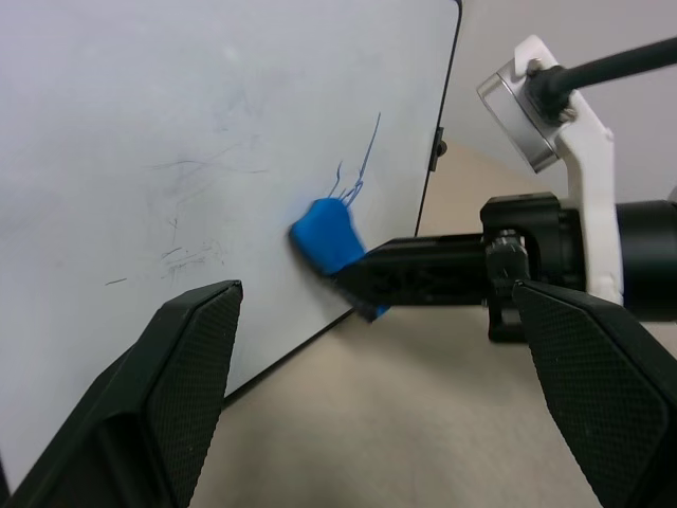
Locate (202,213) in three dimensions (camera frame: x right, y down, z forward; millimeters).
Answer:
(-47, -15, 143)

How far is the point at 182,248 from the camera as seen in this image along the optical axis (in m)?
0.140

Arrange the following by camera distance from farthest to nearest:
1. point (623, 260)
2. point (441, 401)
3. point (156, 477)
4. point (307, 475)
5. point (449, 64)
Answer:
point (449, 64) → point (441, 401) → point (307, 475) → point (623, 260) → point (156, 477)

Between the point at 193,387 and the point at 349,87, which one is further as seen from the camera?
the point at 349,87

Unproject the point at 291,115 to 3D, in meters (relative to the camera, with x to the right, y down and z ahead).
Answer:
(-0.019, -0.055, 0.165)

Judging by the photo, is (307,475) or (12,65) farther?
(307,475)

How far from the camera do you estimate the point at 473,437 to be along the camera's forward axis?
225 millimetres

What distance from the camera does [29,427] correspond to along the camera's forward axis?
114mm

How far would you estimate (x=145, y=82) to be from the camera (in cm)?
11.1

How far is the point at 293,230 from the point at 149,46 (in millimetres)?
98

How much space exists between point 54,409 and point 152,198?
0.221 ft

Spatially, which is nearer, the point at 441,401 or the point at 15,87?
the point at 15,87

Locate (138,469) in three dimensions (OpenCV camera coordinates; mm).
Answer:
(-30, 32, 61)

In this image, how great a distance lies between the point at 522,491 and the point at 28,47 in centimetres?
25.3

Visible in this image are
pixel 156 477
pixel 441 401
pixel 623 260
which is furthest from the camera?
pixel 441 401

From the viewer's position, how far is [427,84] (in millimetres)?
262

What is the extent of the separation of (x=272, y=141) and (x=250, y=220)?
0.032 metres

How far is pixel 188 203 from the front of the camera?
137mm

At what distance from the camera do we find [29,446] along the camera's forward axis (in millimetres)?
116

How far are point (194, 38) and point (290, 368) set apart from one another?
170 millimetres

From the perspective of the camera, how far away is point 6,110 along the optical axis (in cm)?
8.8

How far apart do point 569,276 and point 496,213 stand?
35 millimetres

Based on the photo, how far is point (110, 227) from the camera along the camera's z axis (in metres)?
0.116
